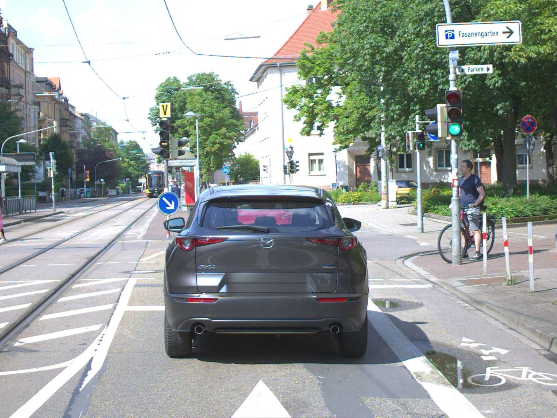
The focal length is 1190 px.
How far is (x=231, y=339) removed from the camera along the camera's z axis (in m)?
9.80

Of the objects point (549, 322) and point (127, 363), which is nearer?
point (127, 363)

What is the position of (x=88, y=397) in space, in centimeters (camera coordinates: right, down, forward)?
(-137, 135, 861)

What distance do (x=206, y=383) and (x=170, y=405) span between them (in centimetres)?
85

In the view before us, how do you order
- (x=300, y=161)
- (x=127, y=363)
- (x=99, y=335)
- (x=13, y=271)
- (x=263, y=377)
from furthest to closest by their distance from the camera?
1. (x=300, y=161)
2. (x=13, y=271)
3. (x=99, y=335)
4. (x=127, y=363)
5. (x=263, y=377)

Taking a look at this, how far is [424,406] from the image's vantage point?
8.44 meters

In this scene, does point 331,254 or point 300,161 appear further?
point 300,161

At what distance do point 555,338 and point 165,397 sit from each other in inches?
175

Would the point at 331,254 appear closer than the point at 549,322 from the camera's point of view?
Yes

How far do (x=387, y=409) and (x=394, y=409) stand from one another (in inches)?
2.3

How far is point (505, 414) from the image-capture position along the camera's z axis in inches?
319

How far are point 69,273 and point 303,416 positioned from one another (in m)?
12.5

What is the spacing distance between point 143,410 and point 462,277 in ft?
37.3

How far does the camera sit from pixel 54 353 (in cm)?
1071

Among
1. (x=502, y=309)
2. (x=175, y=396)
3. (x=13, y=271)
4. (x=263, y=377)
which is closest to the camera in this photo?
(x=175, y=396)

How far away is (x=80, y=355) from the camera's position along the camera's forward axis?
1069 cm

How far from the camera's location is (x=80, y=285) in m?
17.7

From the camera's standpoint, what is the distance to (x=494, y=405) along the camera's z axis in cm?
844

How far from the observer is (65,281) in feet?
60.2

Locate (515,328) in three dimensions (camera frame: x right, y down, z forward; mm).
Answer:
(2570, 1290, 12954)

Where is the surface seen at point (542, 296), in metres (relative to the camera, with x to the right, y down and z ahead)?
(3.26, 1.07, 14.69)

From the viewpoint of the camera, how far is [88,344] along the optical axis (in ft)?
37.0

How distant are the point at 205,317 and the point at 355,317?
1215 mm
